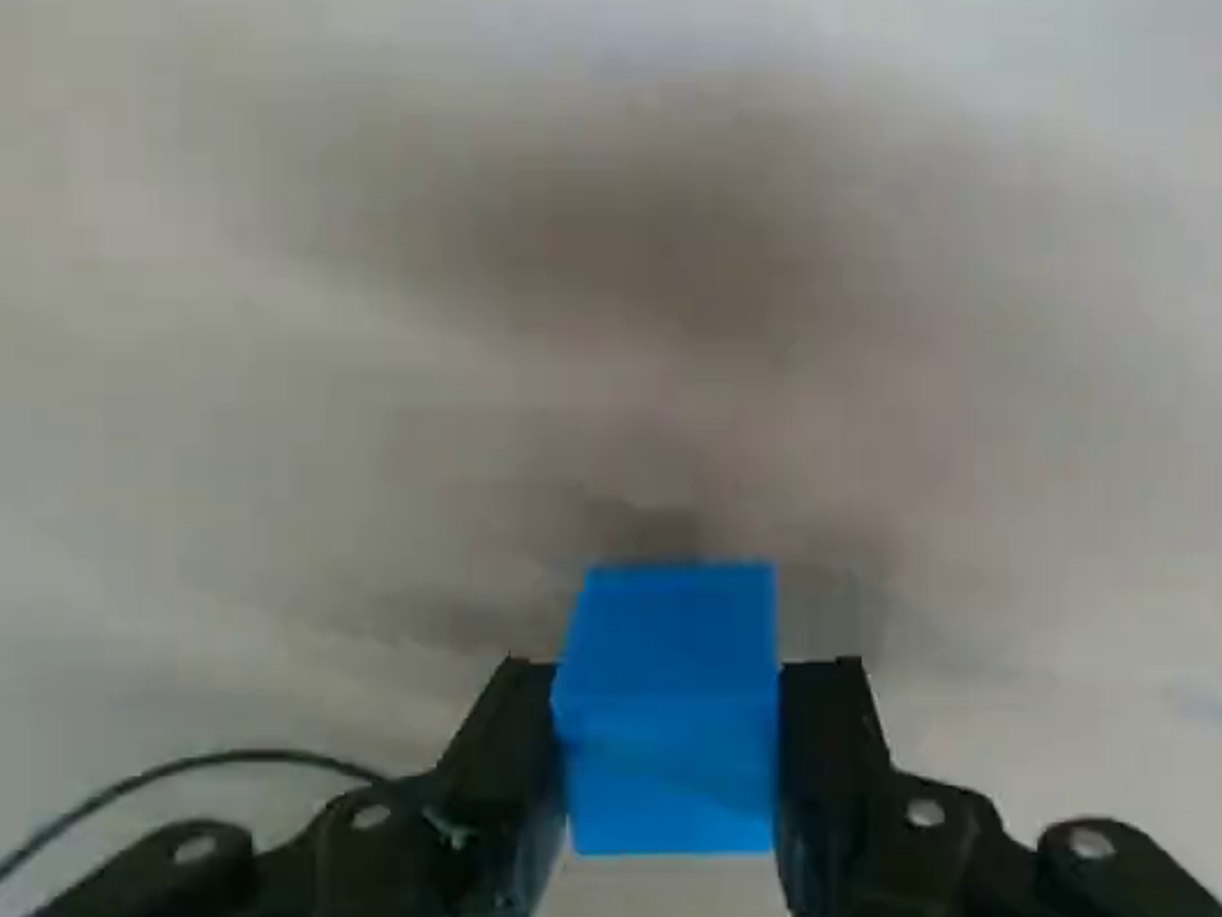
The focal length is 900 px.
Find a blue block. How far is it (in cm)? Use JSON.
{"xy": [668, 673], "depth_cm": 12.6}
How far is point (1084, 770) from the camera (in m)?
0.204
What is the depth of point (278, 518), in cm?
17.5
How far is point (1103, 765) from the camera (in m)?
0.204
